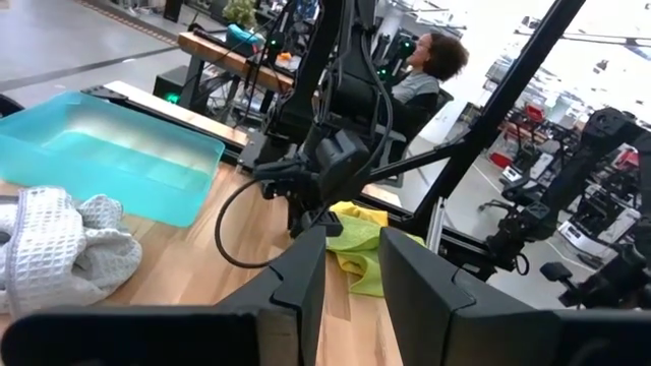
(1) Current distance from fingertips to the grey-white microfiber towel at pixel (x=71, y=255)? A rough figure will do.
Solution: Approximately 12 in.
